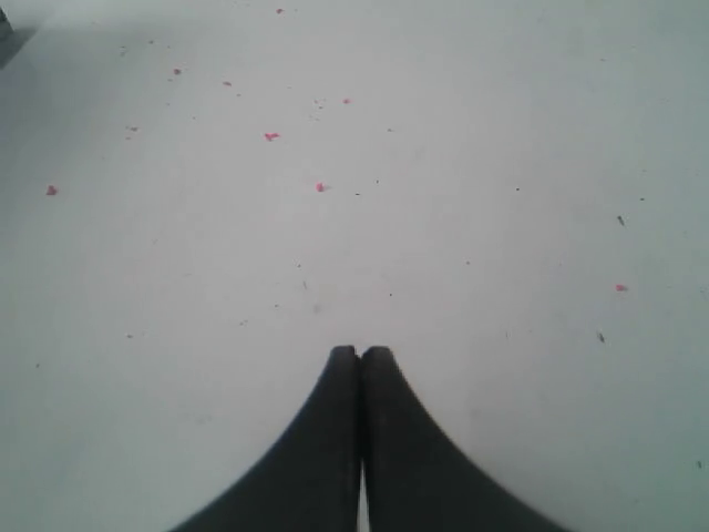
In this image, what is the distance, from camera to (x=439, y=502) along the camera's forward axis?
64 mm

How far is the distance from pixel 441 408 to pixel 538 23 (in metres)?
0.335

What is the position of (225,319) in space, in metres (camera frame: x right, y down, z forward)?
(-0.062, 0.038, 0.266)

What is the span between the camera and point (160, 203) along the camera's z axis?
32.0 cm

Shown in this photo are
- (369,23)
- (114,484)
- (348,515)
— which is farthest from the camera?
(369,23)

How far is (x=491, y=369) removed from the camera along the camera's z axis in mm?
241

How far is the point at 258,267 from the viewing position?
28.5 centimetres

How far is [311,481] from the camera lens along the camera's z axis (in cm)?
6.9

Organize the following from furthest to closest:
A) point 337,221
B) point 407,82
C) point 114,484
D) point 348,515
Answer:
point 407,82
point 337,221
point 114,484
point 348,515

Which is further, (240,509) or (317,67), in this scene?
(317,67)

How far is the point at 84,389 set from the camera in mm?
247

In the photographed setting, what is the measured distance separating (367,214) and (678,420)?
6.79 inches

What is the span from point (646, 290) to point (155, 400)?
0.764ft

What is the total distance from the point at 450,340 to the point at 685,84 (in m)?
0.261

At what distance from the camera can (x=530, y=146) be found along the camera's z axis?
0.335 m

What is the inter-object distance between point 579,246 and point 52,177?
311mm

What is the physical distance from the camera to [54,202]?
1.067ft

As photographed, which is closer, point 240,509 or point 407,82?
point 240,509

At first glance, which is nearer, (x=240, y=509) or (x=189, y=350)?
(x=240, y=509)

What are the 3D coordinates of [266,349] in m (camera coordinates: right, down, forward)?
(-0.040, 0.050, 0.254)

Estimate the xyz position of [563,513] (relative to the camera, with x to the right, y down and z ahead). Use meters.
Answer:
(0.077, 0.100, 0.203)

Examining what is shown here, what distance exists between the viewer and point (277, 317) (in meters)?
0.265

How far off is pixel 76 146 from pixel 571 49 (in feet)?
1.161
